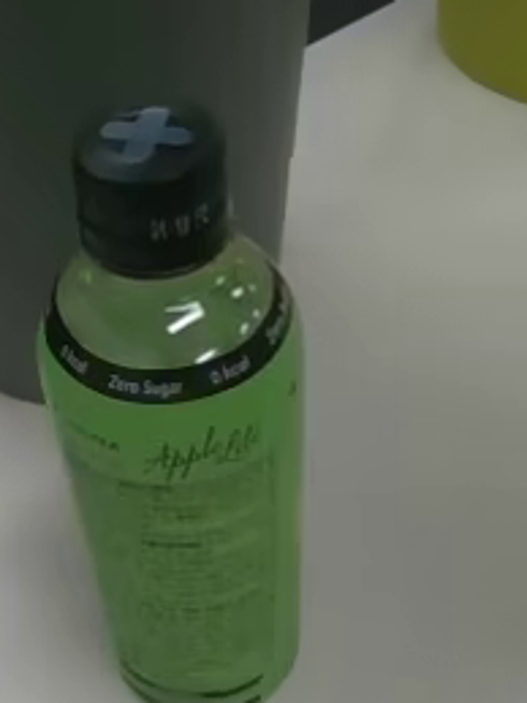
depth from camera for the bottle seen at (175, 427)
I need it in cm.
It's 23.0 cm away.
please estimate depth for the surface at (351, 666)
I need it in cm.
35.3 cm or so.
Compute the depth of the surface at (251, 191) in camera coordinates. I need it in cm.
Maybe 40.1 cm.
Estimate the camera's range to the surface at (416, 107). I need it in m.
Approximately 0.577 m.
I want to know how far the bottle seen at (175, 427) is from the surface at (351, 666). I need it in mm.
160 mm or so.
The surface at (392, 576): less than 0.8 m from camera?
Yes.
